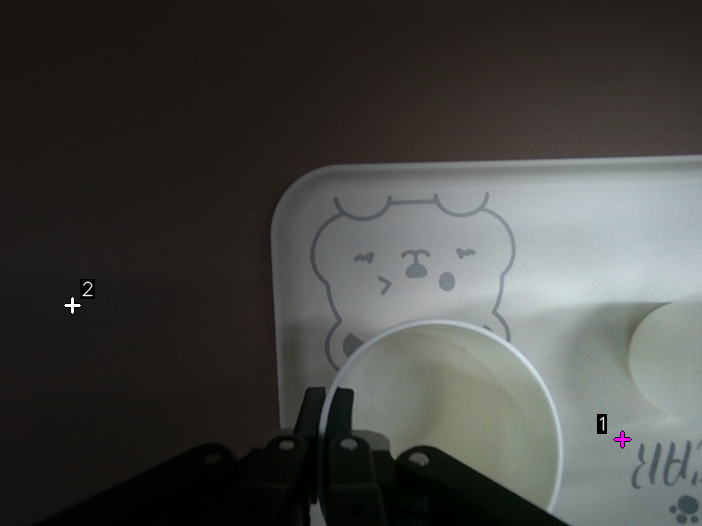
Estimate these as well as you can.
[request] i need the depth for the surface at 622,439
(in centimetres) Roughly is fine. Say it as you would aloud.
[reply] Twenty-two centimetres.
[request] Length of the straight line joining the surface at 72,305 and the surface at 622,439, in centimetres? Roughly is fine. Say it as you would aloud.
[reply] Twenty-nine centimetres.
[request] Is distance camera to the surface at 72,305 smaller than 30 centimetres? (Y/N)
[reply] Y.
